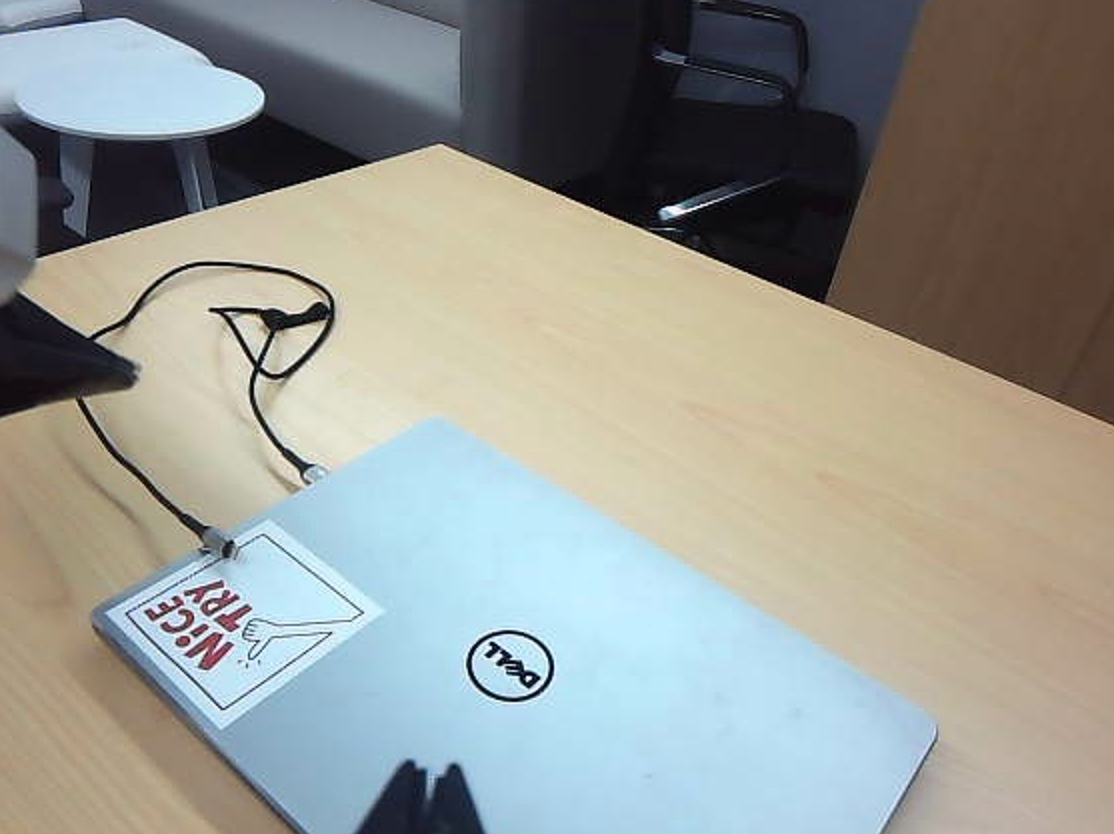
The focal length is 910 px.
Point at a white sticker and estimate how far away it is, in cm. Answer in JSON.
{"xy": [235, 627], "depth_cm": 42.1}
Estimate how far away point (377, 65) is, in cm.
229.8
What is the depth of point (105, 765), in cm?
38.3
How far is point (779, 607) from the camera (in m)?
0.49
